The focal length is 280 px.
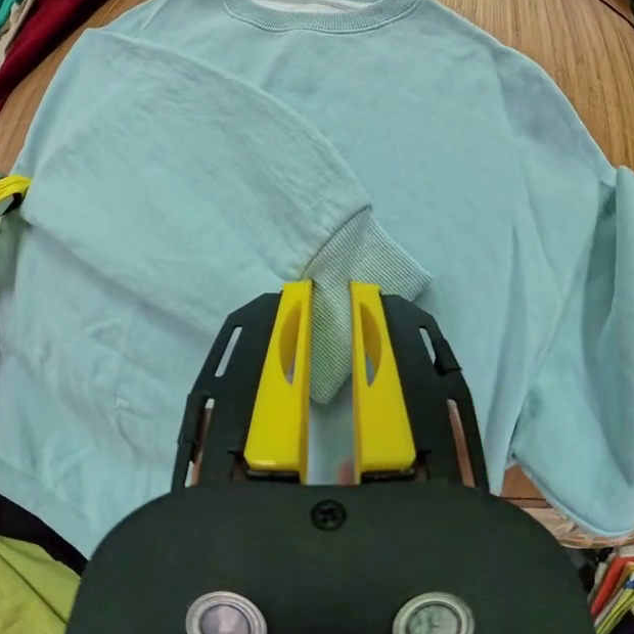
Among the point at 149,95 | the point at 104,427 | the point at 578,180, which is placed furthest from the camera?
the point at 104,427

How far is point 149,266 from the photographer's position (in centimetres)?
21.7

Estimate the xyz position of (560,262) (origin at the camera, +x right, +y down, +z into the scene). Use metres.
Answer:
(0.206, -0.043, 0.184)

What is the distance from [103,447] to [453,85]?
547mm

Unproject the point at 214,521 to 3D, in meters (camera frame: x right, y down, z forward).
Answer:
(-0.021, 0.040, 0.047)

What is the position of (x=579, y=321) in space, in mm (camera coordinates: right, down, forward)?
(229, 8, 185)

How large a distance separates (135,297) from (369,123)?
25.7 centimetres

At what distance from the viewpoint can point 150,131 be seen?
22.0 centimetres

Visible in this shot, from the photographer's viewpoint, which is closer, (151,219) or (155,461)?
(151,219)

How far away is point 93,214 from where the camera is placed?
9.01 inches

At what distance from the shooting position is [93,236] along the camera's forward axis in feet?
0.744

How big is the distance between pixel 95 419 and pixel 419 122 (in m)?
0.456

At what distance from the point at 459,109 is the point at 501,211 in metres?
0.098

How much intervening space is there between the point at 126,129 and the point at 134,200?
9.5cm

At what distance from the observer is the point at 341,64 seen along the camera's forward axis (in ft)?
0.650

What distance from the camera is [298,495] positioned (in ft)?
0.169

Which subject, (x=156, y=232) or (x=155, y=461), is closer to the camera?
(x=156, y=232)

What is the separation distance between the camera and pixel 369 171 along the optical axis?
204 mm

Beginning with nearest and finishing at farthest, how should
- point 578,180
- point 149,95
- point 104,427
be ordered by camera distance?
point 578,180 → point 149,95 → point 104,427

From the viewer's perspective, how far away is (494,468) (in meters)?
0.189

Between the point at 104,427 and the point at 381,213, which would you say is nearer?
the point at 381,213

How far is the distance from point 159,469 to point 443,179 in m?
0.405

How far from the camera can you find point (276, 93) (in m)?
0.206
